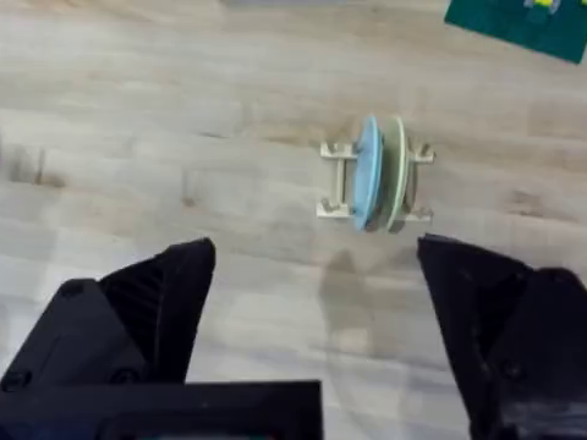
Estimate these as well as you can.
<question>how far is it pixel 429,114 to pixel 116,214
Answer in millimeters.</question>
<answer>391 millimeters</answer>
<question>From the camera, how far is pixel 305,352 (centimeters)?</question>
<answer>50.0 centimeters</answer>
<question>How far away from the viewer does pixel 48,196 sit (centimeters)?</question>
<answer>56.9 centimeters</answer>
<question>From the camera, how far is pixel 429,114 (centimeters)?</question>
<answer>50.9 centimeters</answer>
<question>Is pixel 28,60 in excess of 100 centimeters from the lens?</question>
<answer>nope</answer>
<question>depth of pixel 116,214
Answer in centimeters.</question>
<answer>55.3 centimeters</answer>
